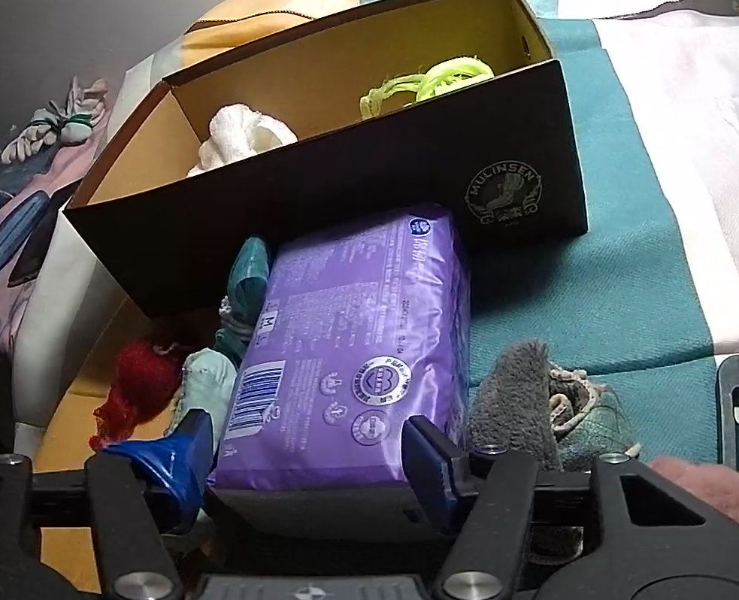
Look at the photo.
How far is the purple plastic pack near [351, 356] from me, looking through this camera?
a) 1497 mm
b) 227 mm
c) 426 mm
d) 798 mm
b)
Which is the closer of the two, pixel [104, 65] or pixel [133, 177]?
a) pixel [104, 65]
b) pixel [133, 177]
b)
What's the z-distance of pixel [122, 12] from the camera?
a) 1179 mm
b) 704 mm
b)
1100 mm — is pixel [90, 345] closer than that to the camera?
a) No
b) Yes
b)
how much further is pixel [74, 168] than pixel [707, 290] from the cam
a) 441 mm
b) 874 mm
a)
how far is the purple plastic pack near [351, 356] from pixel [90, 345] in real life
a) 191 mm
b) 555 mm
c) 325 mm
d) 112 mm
c)
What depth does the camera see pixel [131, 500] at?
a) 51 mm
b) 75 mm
b)
